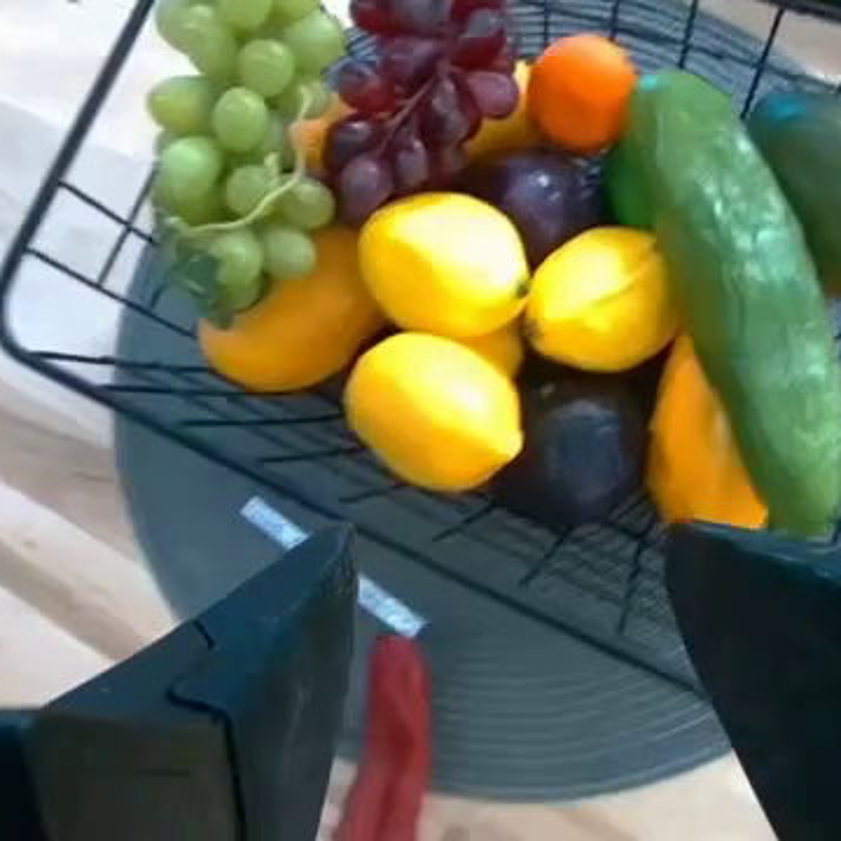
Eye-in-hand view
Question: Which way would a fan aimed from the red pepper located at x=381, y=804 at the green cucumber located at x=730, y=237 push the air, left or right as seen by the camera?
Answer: right

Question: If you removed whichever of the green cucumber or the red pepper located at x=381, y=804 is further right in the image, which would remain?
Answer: the red pepper

